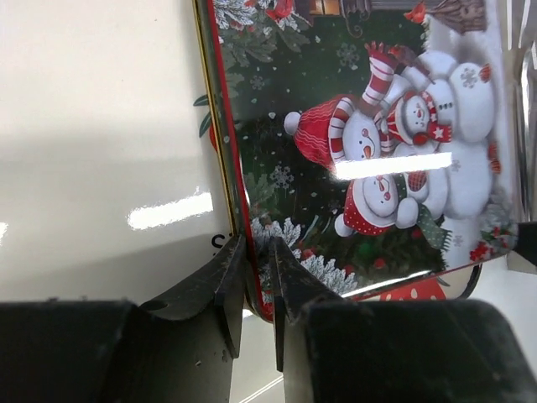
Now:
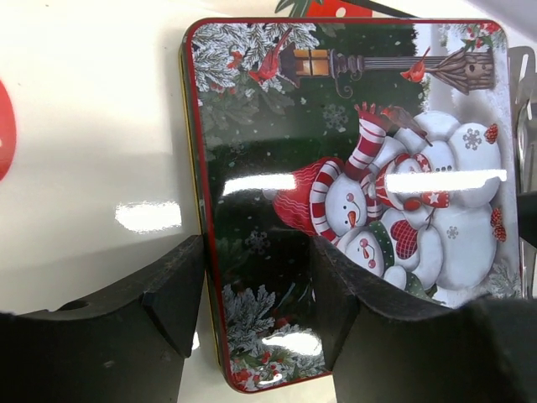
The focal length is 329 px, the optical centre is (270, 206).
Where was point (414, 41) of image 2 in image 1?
out of view
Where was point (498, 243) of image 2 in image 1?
[494, 176]
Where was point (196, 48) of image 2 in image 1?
out of view
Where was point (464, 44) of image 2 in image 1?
out of view
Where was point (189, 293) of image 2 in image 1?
on the gripper
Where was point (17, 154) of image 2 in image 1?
out of view
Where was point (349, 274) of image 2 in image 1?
on the gripper
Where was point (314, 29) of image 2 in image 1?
out of view
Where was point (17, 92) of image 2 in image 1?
out of view
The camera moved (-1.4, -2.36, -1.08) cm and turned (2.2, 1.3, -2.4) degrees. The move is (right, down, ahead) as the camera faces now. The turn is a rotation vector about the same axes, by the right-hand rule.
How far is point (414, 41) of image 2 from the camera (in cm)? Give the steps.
Match in image 1: out of view, so can't triangulate
Estimated depth ~ 15.0 cm
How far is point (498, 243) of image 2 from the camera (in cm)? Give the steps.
Match in image 1: (494, 176)
Lens distortion: small
With the camera's turn undone = (494, 176) rotated by (-2.2, -1.3, 2.4) degrees = (484, 198)
Parallax in y = 198 - 243 = -45 px
Pixels from centre = 198 - 206 = -8 px
Depth = (focal length * move down - pixels from centre * move ahead) / parallax = (329 * (-2.36) - (-8) * (-1.08)) / (-45) = (-776.44 - 8.64) / (-45) = -785.08 / (-45) = 17.4 cm
